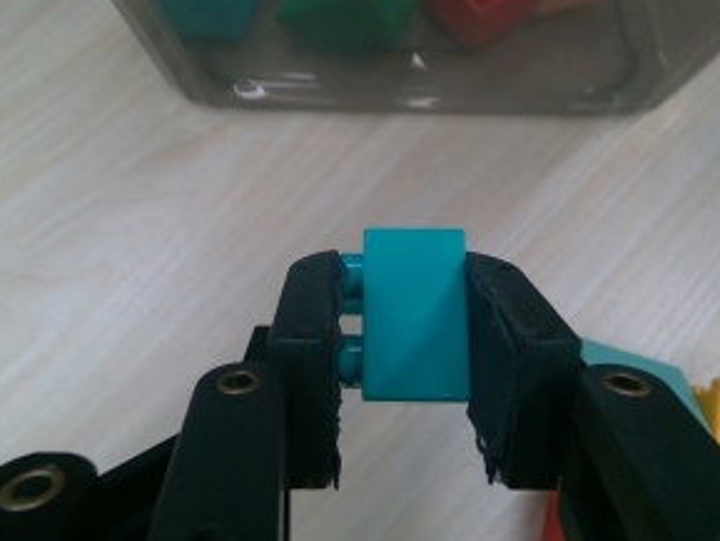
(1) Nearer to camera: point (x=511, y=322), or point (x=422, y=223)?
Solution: point (x=511, y=322)
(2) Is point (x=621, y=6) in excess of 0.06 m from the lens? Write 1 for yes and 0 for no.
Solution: 1
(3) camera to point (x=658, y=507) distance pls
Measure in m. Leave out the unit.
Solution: 0.052
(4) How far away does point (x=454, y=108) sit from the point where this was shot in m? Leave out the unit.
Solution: 0.204
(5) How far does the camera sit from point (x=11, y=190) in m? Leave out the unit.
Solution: 0.196
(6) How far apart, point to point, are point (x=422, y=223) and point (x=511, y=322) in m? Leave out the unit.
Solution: 0.115
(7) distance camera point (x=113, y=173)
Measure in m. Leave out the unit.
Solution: 0.198
